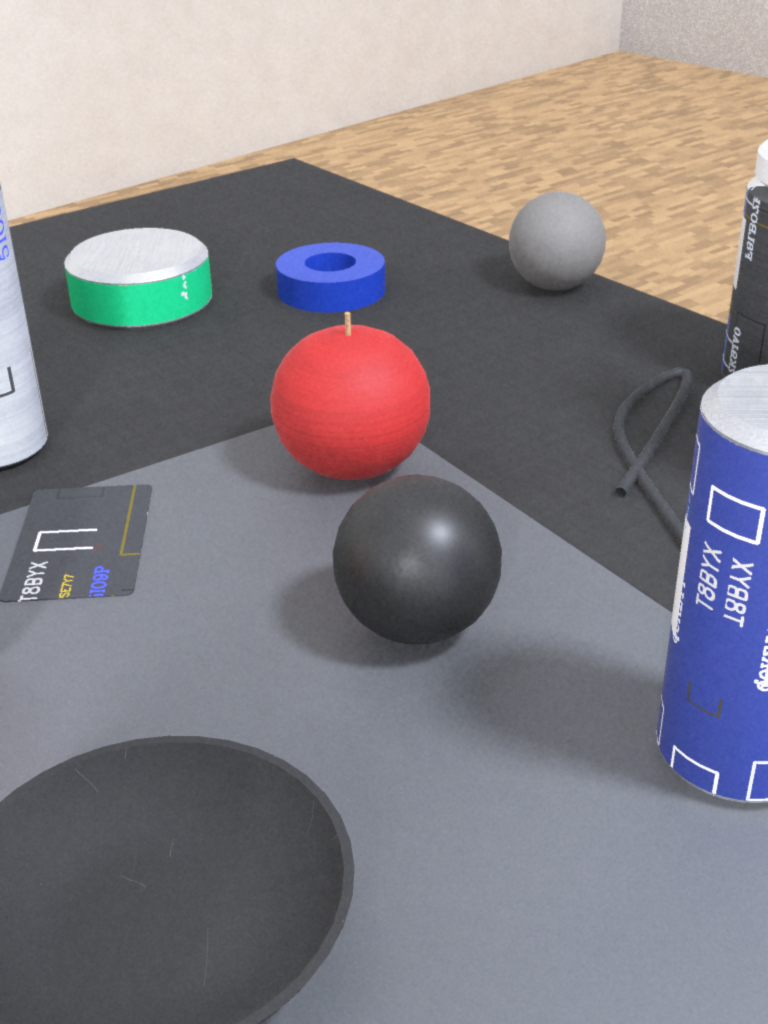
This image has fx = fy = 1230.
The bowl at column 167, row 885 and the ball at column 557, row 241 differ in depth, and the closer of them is the bowl.
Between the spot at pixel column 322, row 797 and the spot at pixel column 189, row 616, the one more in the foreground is the spot at pixel column 322, row 797.
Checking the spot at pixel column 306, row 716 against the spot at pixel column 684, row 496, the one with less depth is the spot at pixel column 306, row 716.
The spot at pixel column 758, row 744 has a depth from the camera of 37.8 centimeters.
